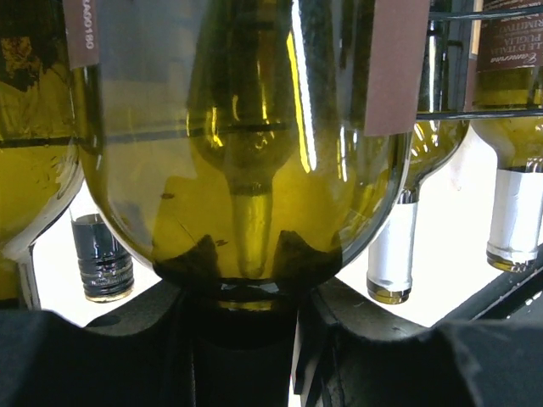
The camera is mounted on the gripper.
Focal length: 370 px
**Question:** Give the 3D distance separating the surface at (60, 312) and the surface at (197, 138).
**Answer:** 26.0 cm

**Question:** the depth at the surface at (13, 17)?
**Answer:** 8.1 cm

**Question:** Give me the range from the camera to the surface at (53, 231).
**Answer:** 24.9 cm

**Question:** Give the depth of the surface at (268, 81) relative to the camera.
**Answer:** 6.8 cm

**Question:** In terms of distance to the camera, which is greater: the surface at (197, 138) or the surface at (60, 312)?
**Answer:** the surface at (60, 312)

**Question:** Please report the distance between the lens and the surface at (372, 313).
**Answer:** 8.0 cm

**Question:** Taking depth into account, what's the distance between the surface at (268, 81) and the surface at (372, 313)?
**Answer:** 5.3 cm

